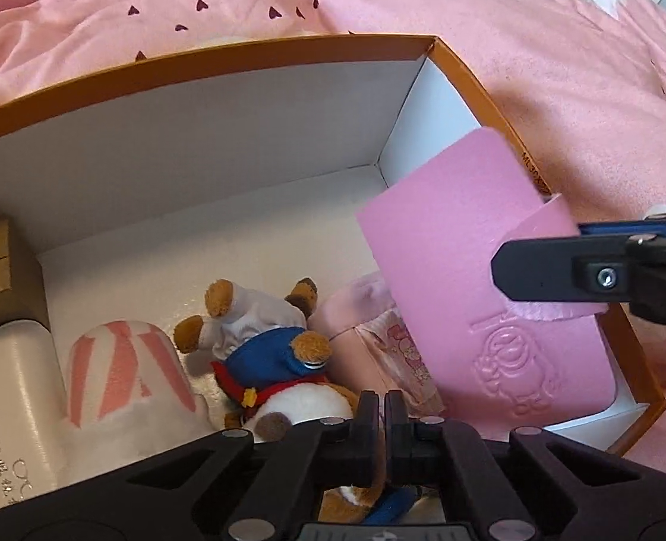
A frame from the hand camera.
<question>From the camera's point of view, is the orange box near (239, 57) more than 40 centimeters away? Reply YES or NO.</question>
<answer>NO</answer>
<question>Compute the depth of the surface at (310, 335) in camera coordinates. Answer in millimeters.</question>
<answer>Roughly 179 millimeters.</answer>
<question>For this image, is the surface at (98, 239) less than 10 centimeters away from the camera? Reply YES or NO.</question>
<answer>NO</answer>
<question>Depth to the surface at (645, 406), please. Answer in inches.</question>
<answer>Estimated at 5.7 inches.</answer>
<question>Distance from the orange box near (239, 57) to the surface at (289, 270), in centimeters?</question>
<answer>My estimate is 12.5 centimeters.</answer>
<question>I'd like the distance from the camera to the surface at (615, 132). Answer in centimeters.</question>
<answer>The camera is 22.4 centimeters from the surface at (615, 132).</answer>
